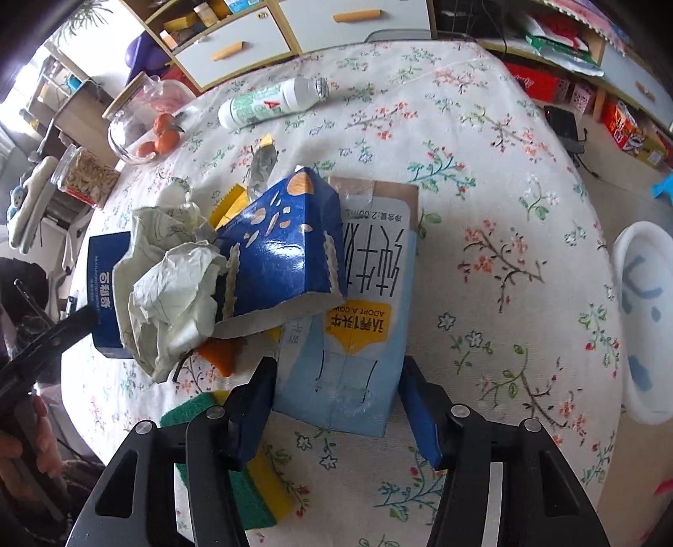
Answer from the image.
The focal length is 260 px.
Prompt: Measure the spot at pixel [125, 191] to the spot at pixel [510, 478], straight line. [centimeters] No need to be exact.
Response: 51

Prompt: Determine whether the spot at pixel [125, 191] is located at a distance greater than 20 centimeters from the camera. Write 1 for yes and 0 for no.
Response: 1

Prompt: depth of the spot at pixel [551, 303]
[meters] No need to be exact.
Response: 0.11

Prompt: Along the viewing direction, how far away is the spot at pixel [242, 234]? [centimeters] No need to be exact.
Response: 11

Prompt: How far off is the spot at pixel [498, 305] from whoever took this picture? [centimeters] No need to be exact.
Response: 12

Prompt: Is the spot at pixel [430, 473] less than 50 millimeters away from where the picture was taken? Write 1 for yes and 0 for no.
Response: 0

